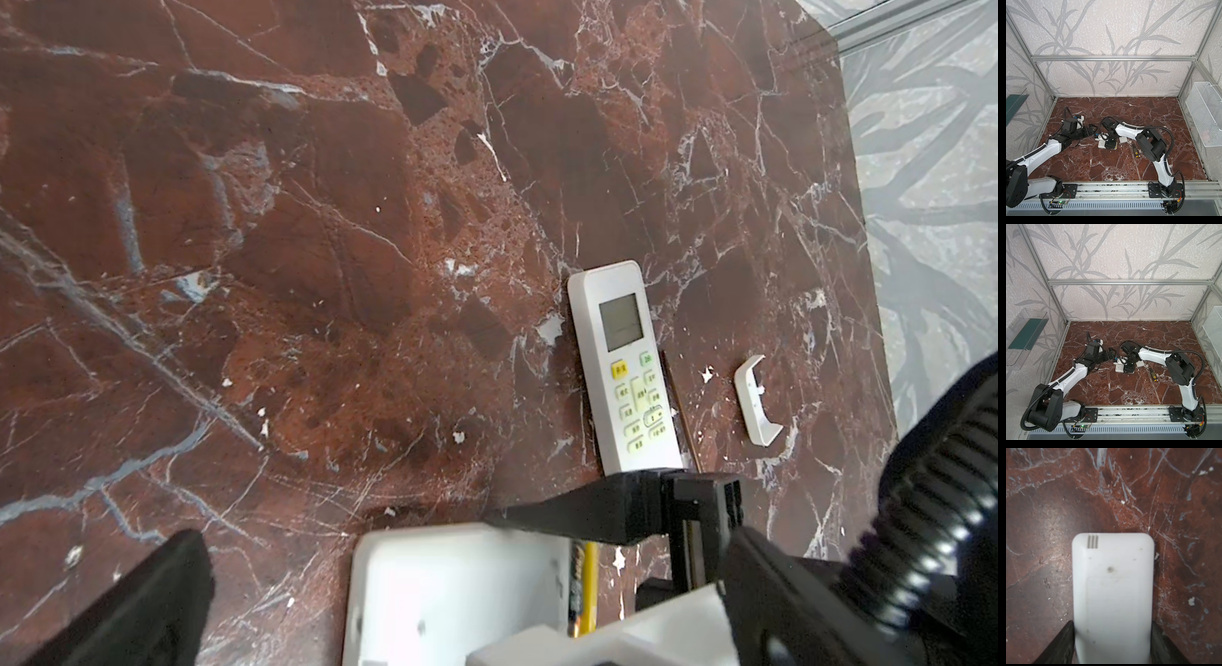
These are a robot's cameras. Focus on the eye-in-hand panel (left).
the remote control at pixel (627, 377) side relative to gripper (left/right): right
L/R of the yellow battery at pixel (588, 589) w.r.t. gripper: right
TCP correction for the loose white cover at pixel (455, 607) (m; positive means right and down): -0.003, +0.112
